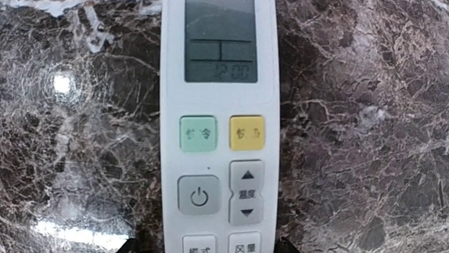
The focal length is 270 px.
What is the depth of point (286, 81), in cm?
9.7
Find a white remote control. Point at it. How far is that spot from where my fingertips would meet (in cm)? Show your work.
Where the fingertips would meet: pixel (207, 251), depth ≈ 9.4 cm
White remote control: pixel (219, 72), depth ≈ 7.6 cm
Ahead = object depth − fingertip depth = 7.6 − 9.4 = -1.8 cm
Right of the fingertips ≈ 0.3 cm
Down from the fingertips ≈ -6.4 cm
Distance = √(ahead² + right² + down²) = √((-1.8)² + 0.3² + (-6.4)²) = 6.7 cm
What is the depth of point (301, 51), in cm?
9.7
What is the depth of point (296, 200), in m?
0.097
